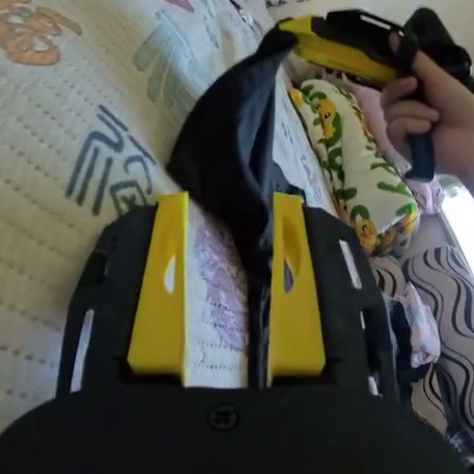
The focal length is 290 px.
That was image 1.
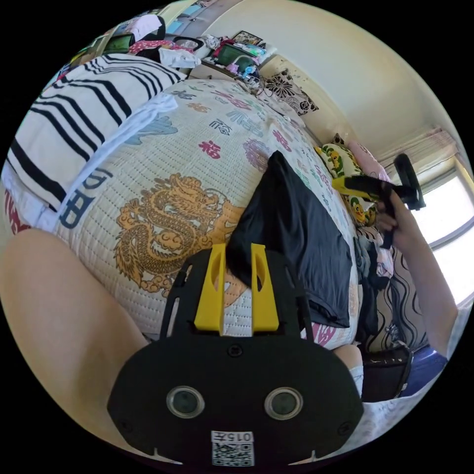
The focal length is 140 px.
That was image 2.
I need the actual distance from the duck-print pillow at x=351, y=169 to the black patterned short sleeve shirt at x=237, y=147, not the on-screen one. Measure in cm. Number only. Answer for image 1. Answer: 107.7
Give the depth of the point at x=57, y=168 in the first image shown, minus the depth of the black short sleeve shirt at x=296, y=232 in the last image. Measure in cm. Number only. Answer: -13.1
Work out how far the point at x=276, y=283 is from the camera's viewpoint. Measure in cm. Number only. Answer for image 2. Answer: 8.2
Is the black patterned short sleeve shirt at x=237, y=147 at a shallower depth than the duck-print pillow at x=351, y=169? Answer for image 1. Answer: Yep.
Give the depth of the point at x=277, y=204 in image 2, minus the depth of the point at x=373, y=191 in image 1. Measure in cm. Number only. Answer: -82.5
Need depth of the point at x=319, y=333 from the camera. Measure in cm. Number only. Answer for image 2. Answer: 24.7
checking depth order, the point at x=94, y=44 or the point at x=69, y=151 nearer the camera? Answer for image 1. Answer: point at x=69, y=151
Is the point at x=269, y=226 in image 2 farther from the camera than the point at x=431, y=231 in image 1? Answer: Nope.
